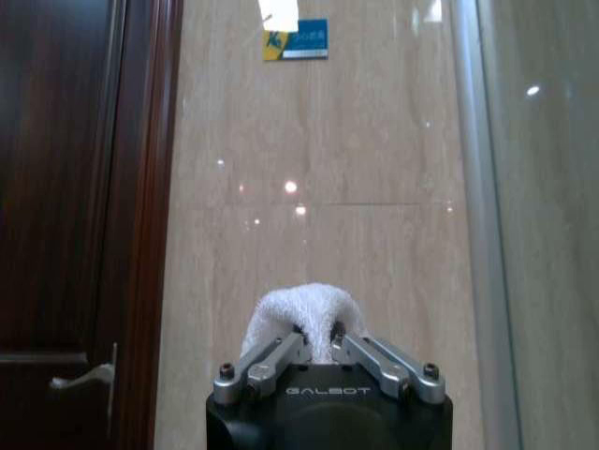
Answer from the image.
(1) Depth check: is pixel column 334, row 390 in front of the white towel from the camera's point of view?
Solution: Yep.
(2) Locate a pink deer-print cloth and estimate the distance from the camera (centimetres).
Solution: Pink deer-print cloth not found.
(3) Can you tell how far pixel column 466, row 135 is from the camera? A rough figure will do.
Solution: About 50cm.
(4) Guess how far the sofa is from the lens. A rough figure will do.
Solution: Not visible.
